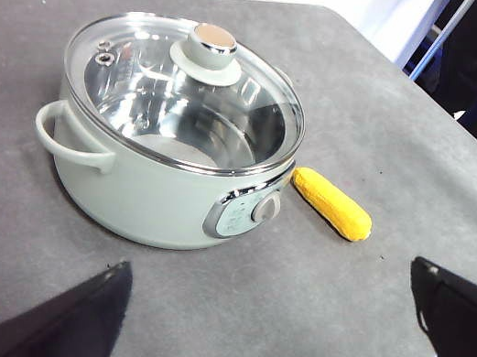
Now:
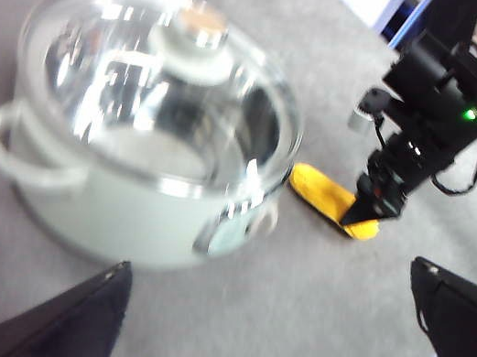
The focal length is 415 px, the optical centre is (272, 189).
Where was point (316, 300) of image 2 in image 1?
[319, 291]
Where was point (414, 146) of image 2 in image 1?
moved
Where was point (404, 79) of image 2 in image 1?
moved
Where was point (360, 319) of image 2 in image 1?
[362, 311]
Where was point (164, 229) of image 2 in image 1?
[177, 206]
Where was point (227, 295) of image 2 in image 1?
[235, 279]
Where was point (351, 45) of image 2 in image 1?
[367, 73]
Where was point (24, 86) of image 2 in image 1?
[68, 83]
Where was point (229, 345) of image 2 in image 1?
[234, 322]
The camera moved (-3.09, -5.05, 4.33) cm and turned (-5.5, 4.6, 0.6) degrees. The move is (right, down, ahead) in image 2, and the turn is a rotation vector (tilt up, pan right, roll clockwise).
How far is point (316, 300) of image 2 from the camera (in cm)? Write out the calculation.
Match in image 1: (319, 291)
Lens distortion: small
Without the rotation = (319, 291) rotated by (5.5, -4.6, -0.6) degrees = (286, 249)
Shift in y = 249 - 300 = -51 px
Pixels from centre = 249 - 189 = 60 px
Depth = (focal length * move down - pixels from centre * move ahead) / shift = (415 * (-5.05) - 60 * 4.33) / (-51) = (-2095.75 - 259.8) / (-51) = -2355.55 / (-51) = 46.2 cm
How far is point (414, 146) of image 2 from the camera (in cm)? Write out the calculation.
Match in image 1: it moved, so can't triangulate
Depth: about 43.4 cm
